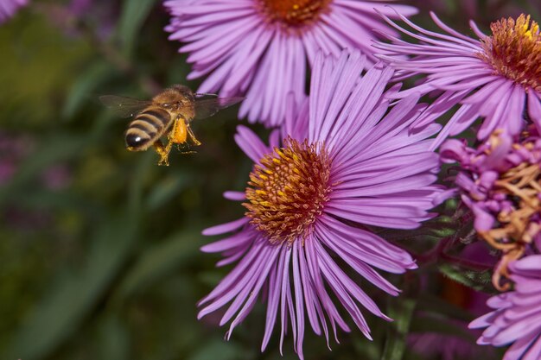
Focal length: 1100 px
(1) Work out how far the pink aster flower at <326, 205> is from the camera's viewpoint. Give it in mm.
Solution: 146 millimeters
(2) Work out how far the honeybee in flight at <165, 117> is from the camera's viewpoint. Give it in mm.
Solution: 158 millimeters
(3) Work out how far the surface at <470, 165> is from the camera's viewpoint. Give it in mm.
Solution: 126 millimeters
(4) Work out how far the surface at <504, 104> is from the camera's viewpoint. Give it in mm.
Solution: 134 millimeters
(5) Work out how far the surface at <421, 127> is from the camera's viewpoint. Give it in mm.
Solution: 136 millimeters
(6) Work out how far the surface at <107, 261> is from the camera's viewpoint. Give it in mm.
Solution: 212 millimeters
